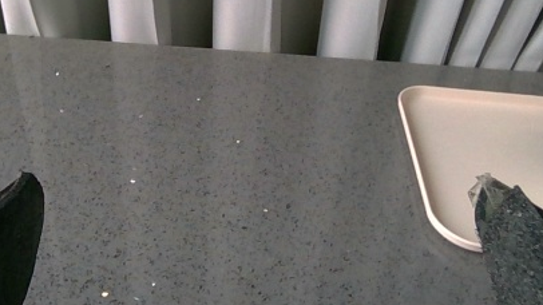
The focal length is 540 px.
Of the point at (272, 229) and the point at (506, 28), the point at (272, 229) is lower.
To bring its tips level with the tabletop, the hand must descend 0.240 meters.
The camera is 0.311 meters above the tabletop.
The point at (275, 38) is 0.018 meters above the tabletop.
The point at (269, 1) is 0.069 meters above the tabletop.
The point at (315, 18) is 0.041 meters above the tabletop.
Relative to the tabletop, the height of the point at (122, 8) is 0.047 meters.
